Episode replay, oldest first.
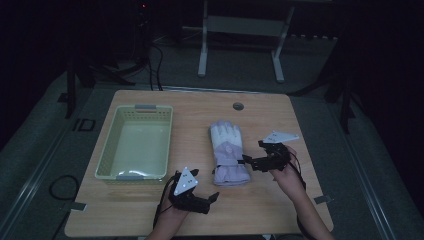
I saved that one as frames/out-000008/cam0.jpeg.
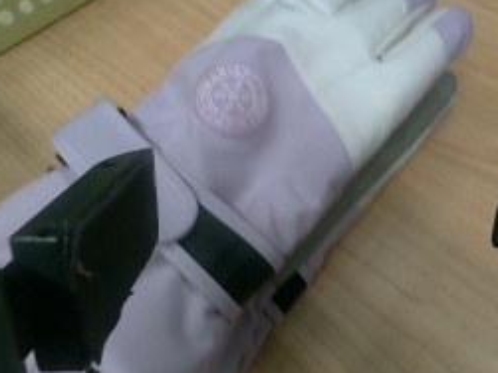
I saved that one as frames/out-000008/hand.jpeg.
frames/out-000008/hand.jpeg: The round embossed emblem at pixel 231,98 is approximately one inch in width.
